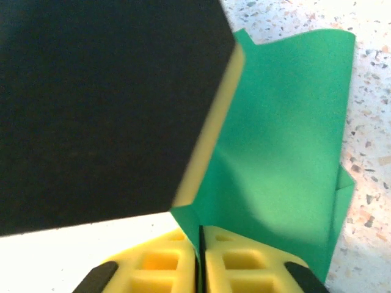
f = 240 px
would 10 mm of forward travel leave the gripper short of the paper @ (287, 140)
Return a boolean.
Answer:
true
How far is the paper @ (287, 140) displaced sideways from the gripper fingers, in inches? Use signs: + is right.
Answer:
1.5
